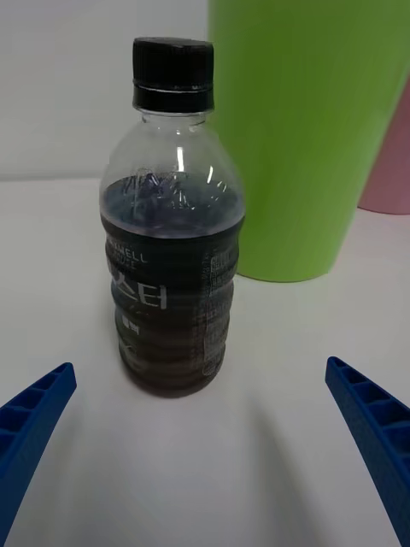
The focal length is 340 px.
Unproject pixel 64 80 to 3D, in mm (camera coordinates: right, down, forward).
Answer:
(-168, -234, 400)

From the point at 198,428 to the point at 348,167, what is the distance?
8.09 inches

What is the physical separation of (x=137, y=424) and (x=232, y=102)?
0.705 ft

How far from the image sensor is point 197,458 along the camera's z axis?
0.566 feet

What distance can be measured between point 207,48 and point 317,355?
0.198 m

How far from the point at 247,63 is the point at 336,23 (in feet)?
0.174

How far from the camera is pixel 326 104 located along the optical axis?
0.210 metres

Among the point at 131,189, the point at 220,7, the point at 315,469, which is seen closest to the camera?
the point at 131,189

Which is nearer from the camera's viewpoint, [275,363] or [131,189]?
[131,189]

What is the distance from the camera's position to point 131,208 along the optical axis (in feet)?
0.436

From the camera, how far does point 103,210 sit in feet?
0.468

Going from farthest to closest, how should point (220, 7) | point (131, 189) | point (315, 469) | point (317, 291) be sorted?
point (317, 291) > point (220, 7) > point (315, 469) > point (131, 189)

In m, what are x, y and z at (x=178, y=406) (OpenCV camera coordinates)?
(-0.015, 0.078, 0.198)

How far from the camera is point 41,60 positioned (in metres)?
0.385

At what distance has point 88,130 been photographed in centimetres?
43.6

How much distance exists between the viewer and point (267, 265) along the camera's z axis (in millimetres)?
294

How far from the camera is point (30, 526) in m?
0.145

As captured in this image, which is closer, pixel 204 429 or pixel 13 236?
pixel 204 429

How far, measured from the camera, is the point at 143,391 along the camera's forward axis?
20.5 centimetres

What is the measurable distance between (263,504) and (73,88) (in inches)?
18.03

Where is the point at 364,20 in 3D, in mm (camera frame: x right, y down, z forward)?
(89, -140, 184)

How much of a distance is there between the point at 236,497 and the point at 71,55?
460 mm
